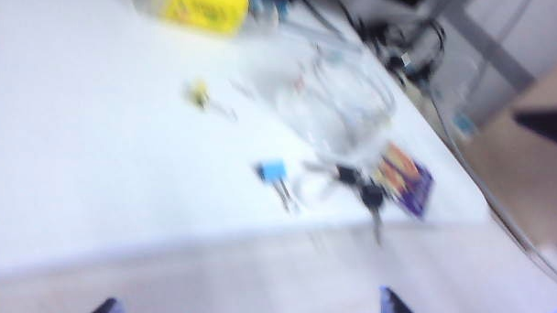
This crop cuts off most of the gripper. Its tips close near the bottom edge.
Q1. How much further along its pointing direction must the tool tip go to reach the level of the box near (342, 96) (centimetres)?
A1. The box near (342, 96): 30.8cm.

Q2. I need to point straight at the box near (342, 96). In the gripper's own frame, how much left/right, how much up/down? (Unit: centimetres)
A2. Go 5.6cm right and 8.0cm down.

